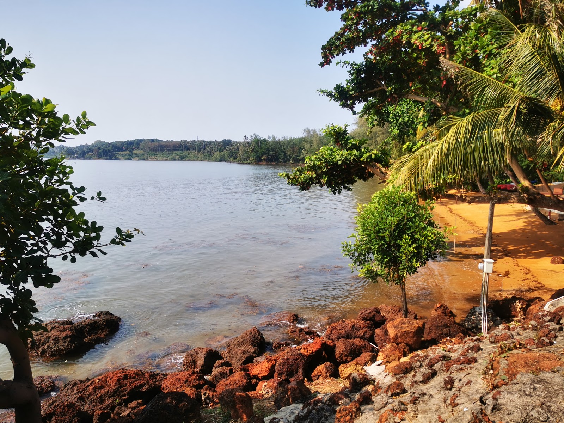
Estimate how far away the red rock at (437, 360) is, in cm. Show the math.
Edge pixels: (427, 367), (447, 355)
Real span ≈ 36.4 cm
Apparent span = √((447 − 427)² + (367 − 355)²) = 23 px
Focal length ≈ 400 px
Distance from the camera = focal length × real span ÷ apparent span = 400 × 36.4 ÷ 23 = 633.0 cm
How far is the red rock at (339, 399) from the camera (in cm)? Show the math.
Edge pixels: (326, 403), (350, 399)
Real span ≈ 34.9 cm
Apparent span = √((350 − 326)² + (403 − 399)²) = 24 px
Distance from the camera = focal length × real span ÷ apparent span = 400 × 34.9 ÷ 24 = 581.7 cm
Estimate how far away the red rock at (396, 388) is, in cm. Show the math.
Edge pixels: (384, 392), (402, 383)
Real span ≈ 28.4 cm
Apparent span = √((402 − 384)² + (392 − 383)²) = 20 px
Distance from the camera = focal length × real span ÷ apparent span = 400 × 28.4 ÷ 20 = 568.0 cm
